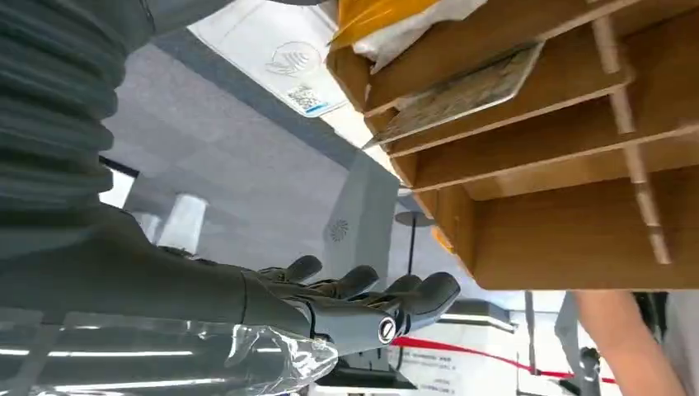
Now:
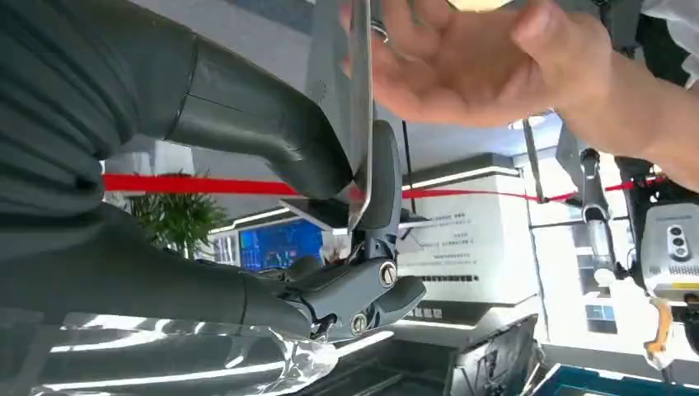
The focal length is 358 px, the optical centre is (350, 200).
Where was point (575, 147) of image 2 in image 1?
[575, 327]
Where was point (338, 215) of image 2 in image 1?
hidden
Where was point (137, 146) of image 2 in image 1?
[151, 209]
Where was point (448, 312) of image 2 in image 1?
out of view
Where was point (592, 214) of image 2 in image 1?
out of view
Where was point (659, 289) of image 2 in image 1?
out of view
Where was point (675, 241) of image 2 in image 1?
out of view
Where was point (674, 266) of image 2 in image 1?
out of view
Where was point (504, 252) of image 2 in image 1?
out of view
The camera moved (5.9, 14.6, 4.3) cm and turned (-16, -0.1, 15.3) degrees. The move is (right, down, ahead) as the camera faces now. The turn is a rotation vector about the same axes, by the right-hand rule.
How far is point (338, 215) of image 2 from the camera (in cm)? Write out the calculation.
In image 1: hidden, so can't triangulate
Estimated depth ~ 113.0 cm
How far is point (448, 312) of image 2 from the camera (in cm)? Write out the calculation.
In image 1: out of view, so can't triangulate
Estimated depth ~ 547.9 cm
